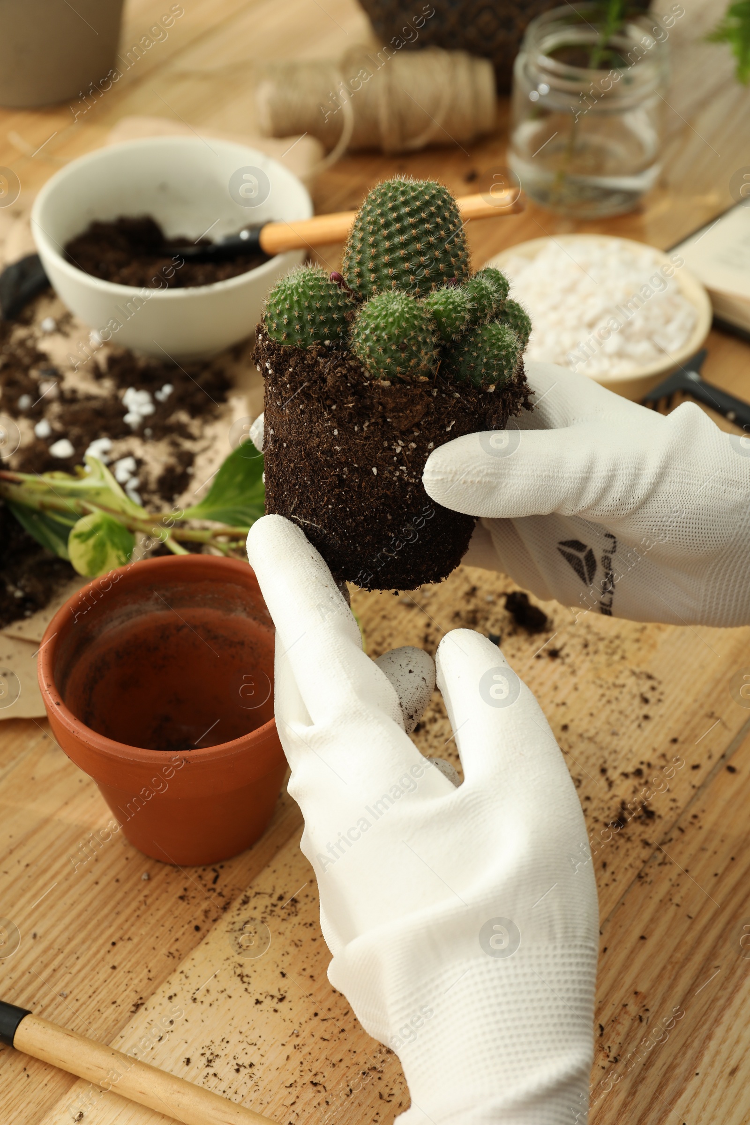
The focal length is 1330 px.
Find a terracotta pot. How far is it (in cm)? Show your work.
Pixel: (171, 703)
Opposite edges: (137, 564), (209, 861)
Span in pixels = sqrt((209 - 137)**2 + (861 - 564)**2) = 306 px
Actual span ~ 11.3 cm
Depth = focal length * actual span / span in pixels = 1330 * 11.3 / 306 = 49.1 cm
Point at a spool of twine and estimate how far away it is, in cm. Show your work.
Pixel: (380, 99)
Opposite edges: (258, 104), (495, 94)
Span in pixels = sqrt((495 - 258)**2 + (104 - 94)**2) = 237 px
Actual span ~ 13.6 cm
Depth = focal length * actual span / span in pixels = 1330 * 13.6 / 237 = 76.3 cm
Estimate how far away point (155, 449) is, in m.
0.62
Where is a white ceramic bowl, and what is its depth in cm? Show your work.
Pixel: (178, 211)
Opposite edges: (36, 240), (311, 213)
Span in pixels = sqrt((311 - 36)**2 + (240 - 213)**2) = 276 px
Actual span ~ 13.6 cm
Depth = focal length * actual span / span in pixels = 1330 * 13.6 / 276 = 65.5 cm
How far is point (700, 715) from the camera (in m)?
0.54
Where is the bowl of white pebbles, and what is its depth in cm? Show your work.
Pixel: (607, 306)
Opposite edges: (486, 263), (702, 342)
Span in pixels = sqrt((702 - 486)**2 + (342 - 263)**2) = 230 px
Actual span ~ 11.1 cm
Depth = focal length * actual span / span in pixels = 1330 * 11.1 / 230 = 64.2 cm
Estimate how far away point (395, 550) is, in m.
0.46
